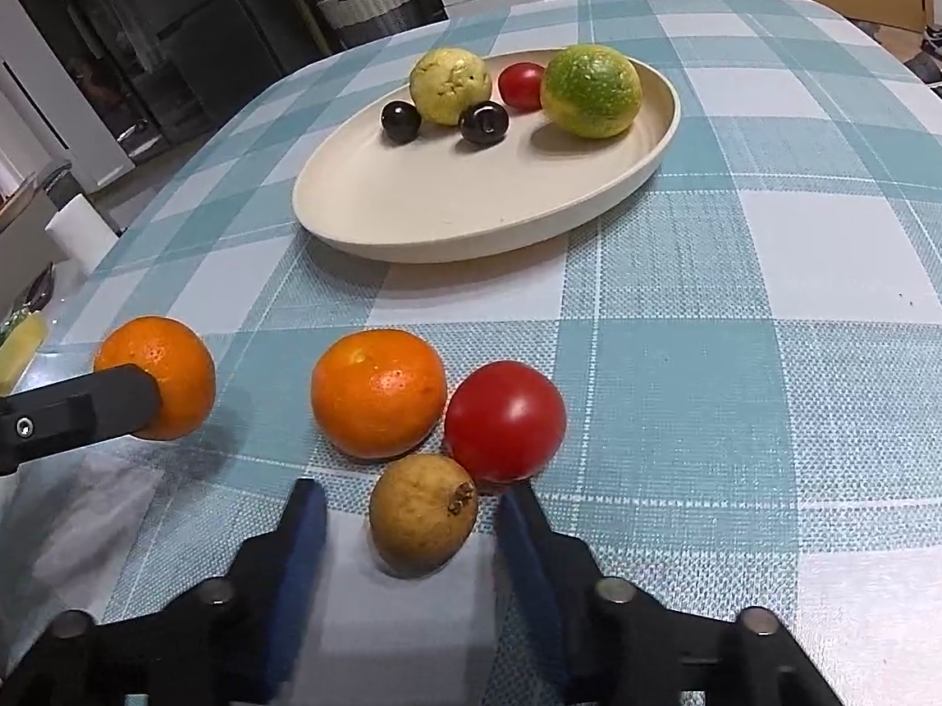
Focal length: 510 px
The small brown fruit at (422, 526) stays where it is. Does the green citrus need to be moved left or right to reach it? left
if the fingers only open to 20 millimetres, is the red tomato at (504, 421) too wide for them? yep
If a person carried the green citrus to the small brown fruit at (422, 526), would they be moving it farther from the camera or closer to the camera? closer
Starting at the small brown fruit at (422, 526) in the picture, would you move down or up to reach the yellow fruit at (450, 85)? up
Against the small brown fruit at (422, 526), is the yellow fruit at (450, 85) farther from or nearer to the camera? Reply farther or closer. farther
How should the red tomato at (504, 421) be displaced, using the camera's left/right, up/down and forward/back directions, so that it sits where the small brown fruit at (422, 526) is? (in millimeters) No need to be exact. 20 millimetres to the left, 24 millimetres down, 6 millimetres back
